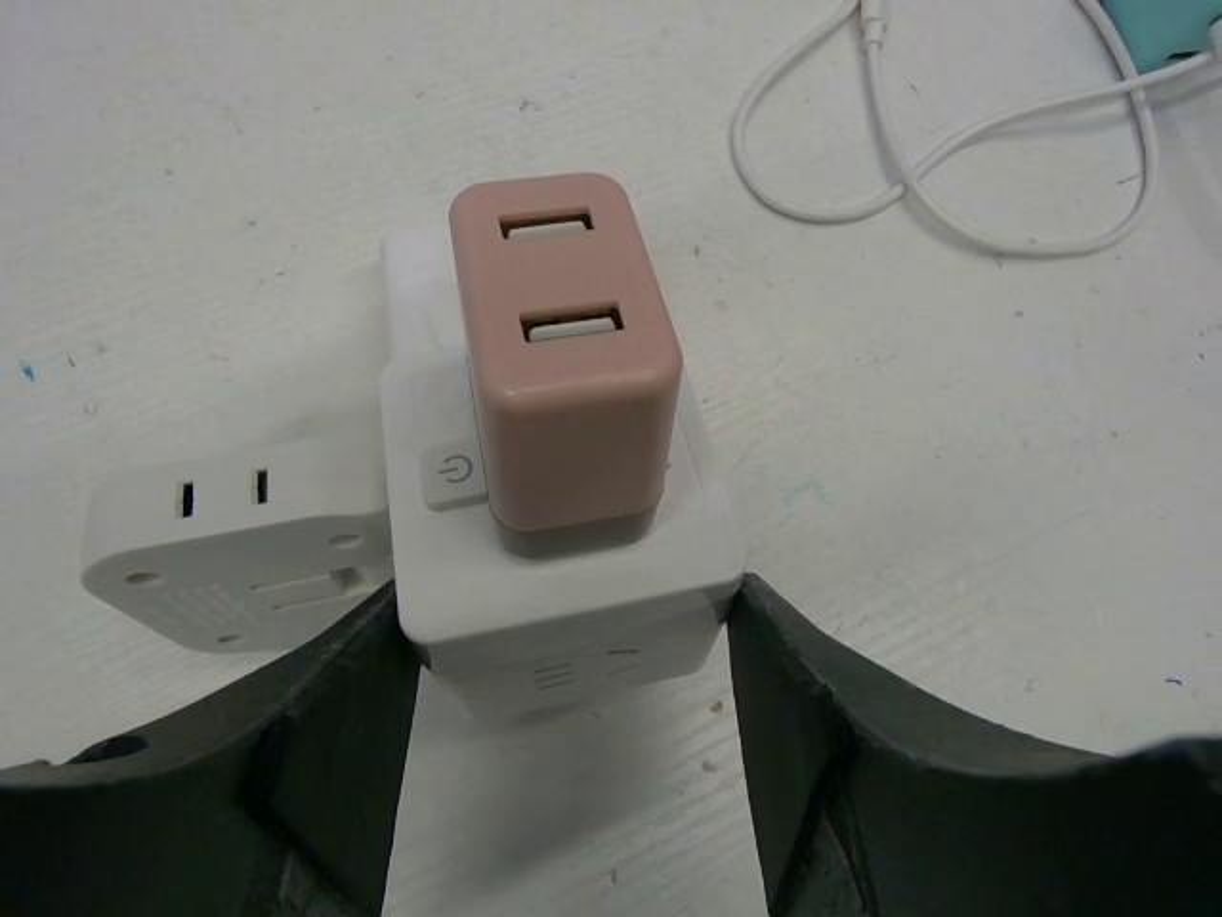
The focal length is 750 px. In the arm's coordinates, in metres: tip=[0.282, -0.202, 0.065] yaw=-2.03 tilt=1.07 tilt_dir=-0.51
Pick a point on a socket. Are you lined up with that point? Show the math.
Socket: pixel (631, 574)
Where the gripper would land if lowered straight down: (582, 587)
Error right in the picture ≈ 0.006 m
Error up in the picture ≈ 0.001 m
Picture right, in the arm's axes = (cos(yaw), sin(yaw)) = (cos(-2.03), sin(-2.03)) = (-0.443, -0.896)
Picture up, in the arm's axes = (-sin(yaw), cos(yaw)) = (0.896, -0.443)
Move = error right · picture right + error up · picture up = 0.006 · (-0.443, -0.896) + 0.001 · (0.896, -0.443) = (-0.002, -0.006) m
Target = tip + move = (0.282, -0.202) + (-0.002, -0.006) = (0.280, -0.208) m
Length of the move = √((-0.002)² + (-0.006)²) = 0.006 m
Lined up (within 0.02 m)? 0.006 < 0.02, so yes
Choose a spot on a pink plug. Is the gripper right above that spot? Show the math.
Pink plug: pixel (566, 363)
Where the gripper would land if lowered straight down: (582, 587)
Error right in the picture ≈ -0.006 m
Error up in the picture ≈ 0.023 m
Picture right, in the arm's axes = (cos(yaw), sin(yaw)) = (cos(-2.03), sin(-2.03)) = (-0.443, -0.896)
Picture up, in the arm's axes = (-sin(yaw), cos(yaw)) = (0.896, -0.443)
Move = error right · picture right + error up · picture up = -0.006 · (-0.443, -0.896) + 0.023 · (0.896, -0.443) = (0.023, -0.005) m
Target = tip + move = (0.282, -0.202) + (0.023, -0.005) = (0.305, -0.207) m
Length of the move = √(0.023² + (-0.005)²) = 0.024 m
Lined up (within 0.02 m)? 0.024 ≥ 0.02, so no
